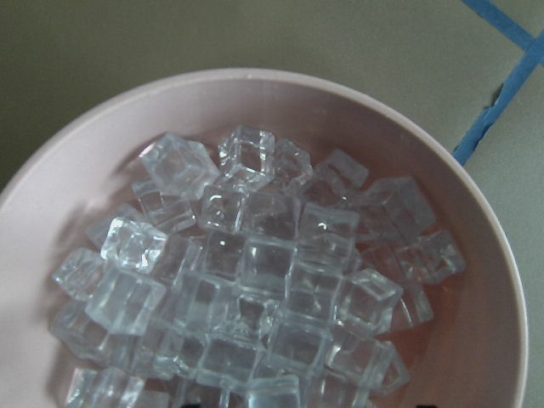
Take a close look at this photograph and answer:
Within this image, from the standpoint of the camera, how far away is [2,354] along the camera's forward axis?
0.495 ft

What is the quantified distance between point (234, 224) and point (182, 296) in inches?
1.54

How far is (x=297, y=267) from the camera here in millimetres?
172

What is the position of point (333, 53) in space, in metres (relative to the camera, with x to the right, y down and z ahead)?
(0.035, -0.087, 0.229)

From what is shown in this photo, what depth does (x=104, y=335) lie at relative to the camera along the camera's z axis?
0.583 ft

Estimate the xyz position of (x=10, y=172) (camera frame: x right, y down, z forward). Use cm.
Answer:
(-15.2, -1.8, 22.6)

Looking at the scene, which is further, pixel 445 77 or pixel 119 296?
pixel 445 77

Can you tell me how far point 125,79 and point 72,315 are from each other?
132mm

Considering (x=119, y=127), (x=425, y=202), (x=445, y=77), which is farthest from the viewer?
(x=445, y=77)

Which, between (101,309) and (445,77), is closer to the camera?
(101,309)

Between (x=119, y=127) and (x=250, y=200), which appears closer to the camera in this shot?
(x=119, y=127)

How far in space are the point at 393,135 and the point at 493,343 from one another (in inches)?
3.57

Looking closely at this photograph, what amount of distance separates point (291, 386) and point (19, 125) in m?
0.205

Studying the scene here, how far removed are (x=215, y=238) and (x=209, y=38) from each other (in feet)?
0.402

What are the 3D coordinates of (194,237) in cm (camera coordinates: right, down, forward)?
(-3.5, 1.6, 17.6)

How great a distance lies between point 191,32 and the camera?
226 millimetres

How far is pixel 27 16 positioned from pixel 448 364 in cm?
28.6

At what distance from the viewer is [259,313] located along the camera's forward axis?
172 mm

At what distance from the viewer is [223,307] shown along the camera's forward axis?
17.3 cm

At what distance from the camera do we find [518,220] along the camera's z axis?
0.781 ft

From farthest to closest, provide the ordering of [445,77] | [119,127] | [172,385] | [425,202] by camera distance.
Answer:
[445,77]
[172,385]
[425,202]
[119,127]

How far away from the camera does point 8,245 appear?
14.2 centimetres

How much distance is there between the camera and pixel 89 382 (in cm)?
17.9
